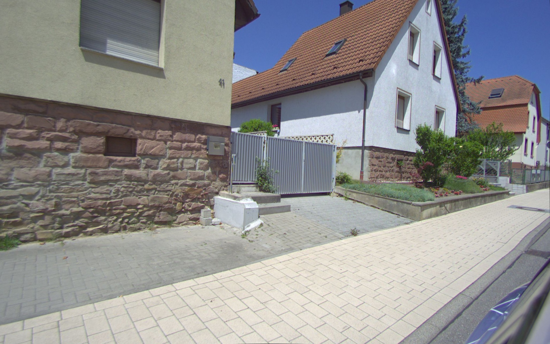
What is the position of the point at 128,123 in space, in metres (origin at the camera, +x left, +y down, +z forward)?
(2.50, -0.75, 4.98)

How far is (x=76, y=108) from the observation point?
14.6 ft

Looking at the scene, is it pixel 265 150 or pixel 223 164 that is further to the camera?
pixel 265 150

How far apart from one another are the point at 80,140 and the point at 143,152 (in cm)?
95

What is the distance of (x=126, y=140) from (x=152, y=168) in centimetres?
64

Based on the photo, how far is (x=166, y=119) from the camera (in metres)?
5.37

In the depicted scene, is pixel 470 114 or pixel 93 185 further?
pixel 470 114

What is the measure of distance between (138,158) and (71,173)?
101 cm

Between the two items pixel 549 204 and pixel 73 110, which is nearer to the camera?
pixel 73 110

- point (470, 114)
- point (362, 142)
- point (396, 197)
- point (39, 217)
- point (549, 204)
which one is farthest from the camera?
point (470, 114)

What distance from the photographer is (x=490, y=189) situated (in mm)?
12294

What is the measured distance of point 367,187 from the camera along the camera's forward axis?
8.18 meters

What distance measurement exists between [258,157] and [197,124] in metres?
1.75

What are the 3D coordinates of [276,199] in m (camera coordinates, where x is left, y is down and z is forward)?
(-0.12, 0.66, 6.49)

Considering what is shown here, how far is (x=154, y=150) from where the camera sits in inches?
206

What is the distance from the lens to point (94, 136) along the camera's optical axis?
4.66 m

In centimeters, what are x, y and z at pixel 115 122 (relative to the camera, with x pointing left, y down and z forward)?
(264, -75, 484)

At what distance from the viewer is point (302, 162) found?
7.87m

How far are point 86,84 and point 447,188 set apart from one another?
440 inches

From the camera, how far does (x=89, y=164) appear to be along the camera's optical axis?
4619mm

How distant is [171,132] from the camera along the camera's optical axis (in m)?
5.45

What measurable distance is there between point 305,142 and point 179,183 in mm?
3805

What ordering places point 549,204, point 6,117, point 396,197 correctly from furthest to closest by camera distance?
1. point 549,204
2. point 396,197
3. point 6,117
